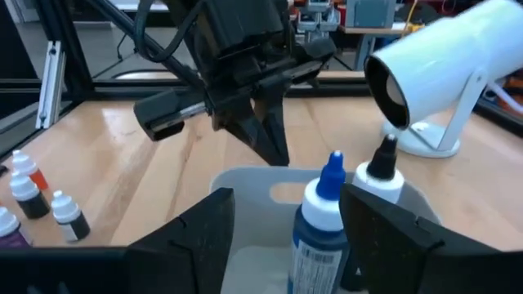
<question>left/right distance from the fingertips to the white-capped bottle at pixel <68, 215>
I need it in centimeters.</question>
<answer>17.2 centimeters left.</answer>
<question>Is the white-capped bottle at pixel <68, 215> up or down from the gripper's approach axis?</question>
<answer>Down.</answer>
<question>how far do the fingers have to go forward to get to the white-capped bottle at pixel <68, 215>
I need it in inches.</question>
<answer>Roughly 3.4 inches.</answer>
